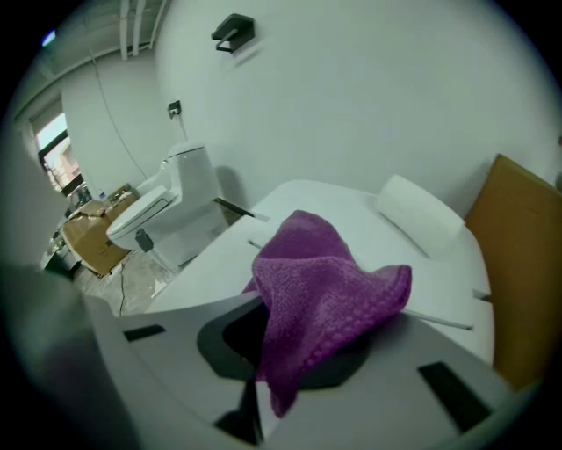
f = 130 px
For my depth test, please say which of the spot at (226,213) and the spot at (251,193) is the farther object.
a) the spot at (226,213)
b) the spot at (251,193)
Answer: a
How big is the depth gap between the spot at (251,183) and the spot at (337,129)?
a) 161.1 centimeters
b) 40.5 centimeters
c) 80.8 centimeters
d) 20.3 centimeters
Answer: b
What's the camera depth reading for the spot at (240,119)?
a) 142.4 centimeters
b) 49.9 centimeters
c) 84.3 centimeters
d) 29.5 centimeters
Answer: b
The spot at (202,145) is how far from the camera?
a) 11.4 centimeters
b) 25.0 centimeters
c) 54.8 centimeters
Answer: c
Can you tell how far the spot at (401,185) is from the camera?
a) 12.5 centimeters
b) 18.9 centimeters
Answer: a
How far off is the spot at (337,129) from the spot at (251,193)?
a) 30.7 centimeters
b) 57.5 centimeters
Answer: b
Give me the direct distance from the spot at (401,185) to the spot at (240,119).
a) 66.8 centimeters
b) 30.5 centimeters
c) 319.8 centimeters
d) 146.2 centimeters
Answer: a
